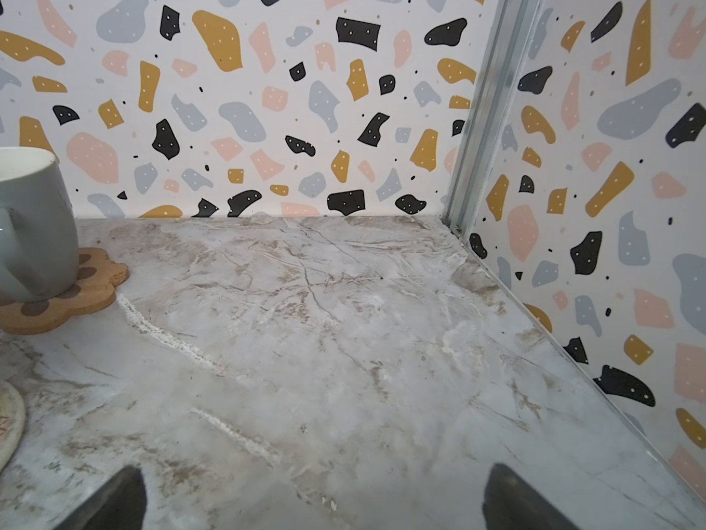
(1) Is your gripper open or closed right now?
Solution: It's open.
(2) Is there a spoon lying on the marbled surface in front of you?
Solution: No.
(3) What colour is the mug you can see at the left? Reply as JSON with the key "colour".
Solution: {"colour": "grey"}
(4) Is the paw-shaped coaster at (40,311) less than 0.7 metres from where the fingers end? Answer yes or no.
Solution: Yes.
